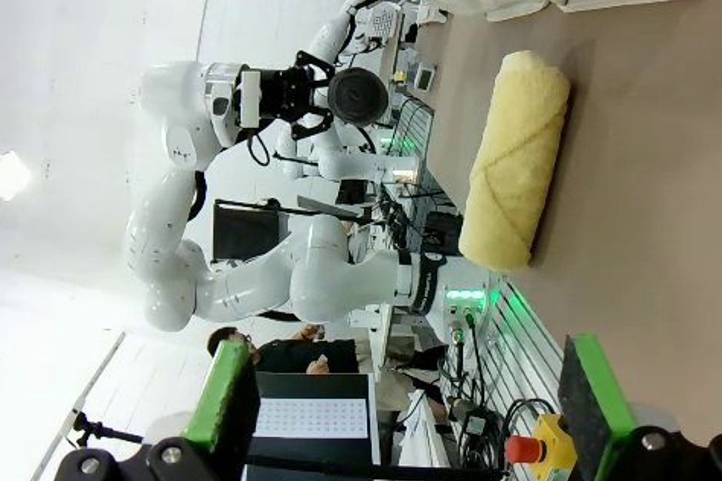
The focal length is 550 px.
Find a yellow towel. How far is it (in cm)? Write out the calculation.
Position in the image: (517, 157)
Endpoints: (488, 268), (540, 58)
Size in the image = √((540 − 488)² + (268 − 58)²) = 216 px
Real size ≈ 22.7 cm
Distance from the camera = focal length × real size ÷ size in the image = 550 × 22.7 ÷ 216 = 57.8 cm
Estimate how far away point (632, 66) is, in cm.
43.7
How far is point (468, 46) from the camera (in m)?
1.040
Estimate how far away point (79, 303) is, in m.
3.717
